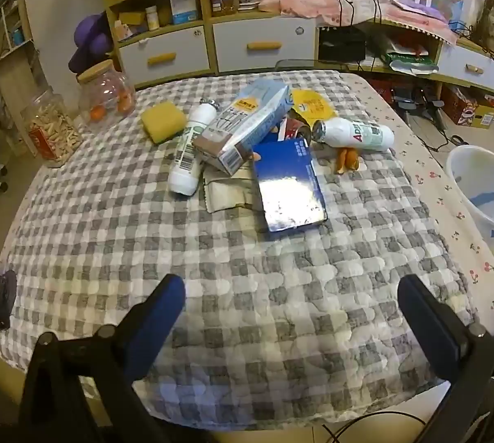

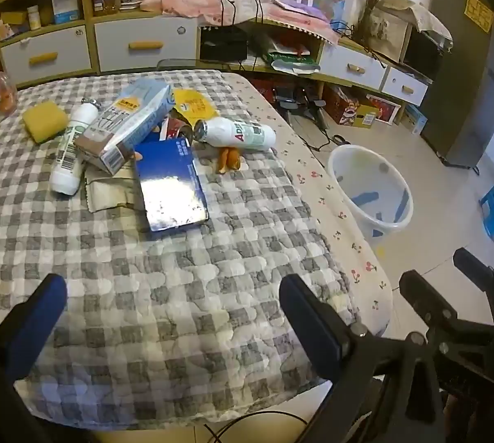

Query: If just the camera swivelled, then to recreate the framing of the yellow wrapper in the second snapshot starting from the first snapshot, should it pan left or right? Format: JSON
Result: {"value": "right"}
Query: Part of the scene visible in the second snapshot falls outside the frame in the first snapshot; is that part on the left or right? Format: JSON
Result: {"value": "right"}
